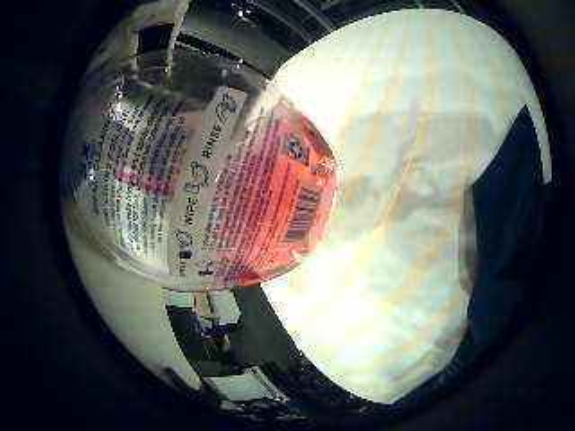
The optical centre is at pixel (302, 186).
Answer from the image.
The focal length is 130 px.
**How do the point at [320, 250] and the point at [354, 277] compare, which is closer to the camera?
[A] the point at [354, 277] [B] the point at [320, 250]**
[A]

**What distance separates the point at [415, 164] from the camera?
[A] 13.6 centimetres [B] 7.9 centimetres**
[A]

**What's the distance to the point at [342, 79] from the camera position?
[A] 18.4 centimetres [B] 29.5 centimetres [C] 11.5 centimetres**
[B]

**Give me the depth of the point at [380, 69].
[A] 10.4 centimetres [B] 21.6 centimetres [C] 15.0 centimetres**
[B]

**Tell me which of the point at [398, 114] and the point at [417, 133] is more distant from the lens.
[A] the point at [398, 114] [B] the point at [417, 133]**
[A]

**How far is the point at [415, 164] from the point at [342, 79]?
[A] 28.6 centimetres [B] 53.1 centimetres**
[A]

